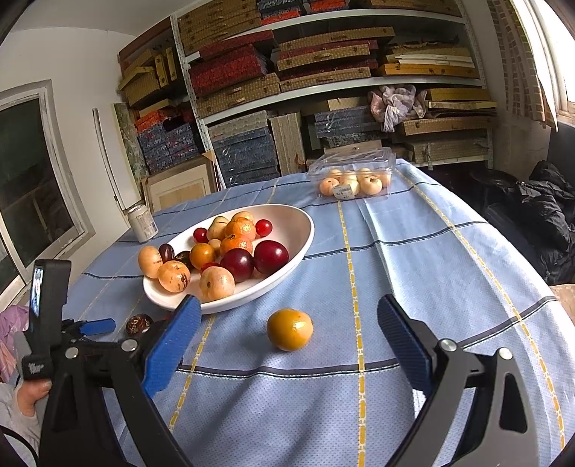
How far back from the lens is the surface at (278, 425)?
[A] 12.6 cm
[B] 6.4 cm

A

Straight-line distance, the surface at (129, 284) to the surface at (472, 160)?
[A] 116.2 cm
[B] 170.5 cm
[C] 250.2 cm

B

Depth to the surface at (235, 241), please.
[A] 55.9 cm
[B] 29.8 cm
[C] 15.9 cm

B

Need depth of the surface at (277, 111) from the camera.
[A] 132.9 cm
[B] 290.0 cm
[C] 196.4 cm
[D] 90.0 cm

A

Could you work out the distance between the surface at (278, 425) and the surface at (277, 111)?
[A] 67.1 cm
[B] 151.3 cm
[C] 227.2 cm
[D] 100.8 cm

B

I need to know which of the surface at (307, 286) and the surface at (408, 160) is farther from the camera.
[A] the surface at (408, 160)
[B] the surface at (307, 286)

A

